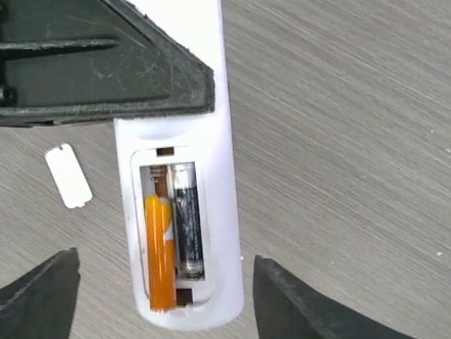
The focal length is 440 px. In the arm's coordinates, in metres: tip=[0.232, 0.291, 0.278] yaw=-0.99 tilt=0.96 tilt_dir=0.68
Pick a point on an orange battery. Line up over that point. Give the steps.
Orange battery: pixel (156, 204)
Going straight down, the gripper lands at: (171, 264)
Offset right in the picture ≈ -0.005 m
Offset up in the picture ≈ 0.022 m
Picture right, in the arm's axes = (cos(yaw), sin(yaw)) = (cos(-0.99), sin(-0.99)) = (0.549, -0.836)
Picture up, in the arm's axes = (-sin(yaw), cos(yaw)) = (0.836, 0.549)
Move = offset right * picture right + offset up * picture up = -0.005 * (0.549, -0.836) + 0.022 * (0.836, 0.549) = (0.016, 0.016) m
Target = tip + move = (0.232, 0.291) + (0.016, 0.016) = (0.248, 0.307) m
Distance to move = sqrt(0.016^2 + 0.016^2) = 0.023 m
Lined up before moving (within 0.02 m)? 0.023 >= 0.02, so no
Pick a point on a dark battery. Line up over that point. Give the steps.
Dark battery: pixel (184, 181)
Going straight down, the gripper lands at: (171, 264)
Offset right in the picture ≈ 0.006 m
Offset up in the picture ≈ 0.031 m
Picture right, in the arm's axes = (cos(yaw), sin(yaw)) = (cos(-0.99), sin(-0.99)) = (0.549, -0.836)
Picture up, in the arm's axes = (-sin(yaw), cos(yaw)) = (0.836, 0.549)
Move = offset right * picture right + offset up * picture up = 0.006 * (0.549, -0.836) + 0.031 * (0.836, 0.549) = (0.029, 0.012) m
Target = tip + move = (0.232, 0.291) + (0.029, 0.012) = (0.261, 0.303) m
Distance to move = sqrt(0.029^2 + 0.012^2) = 0.031 m
Lined up before moving (within 0.02 m)? 0.031 >= 0.02, so no
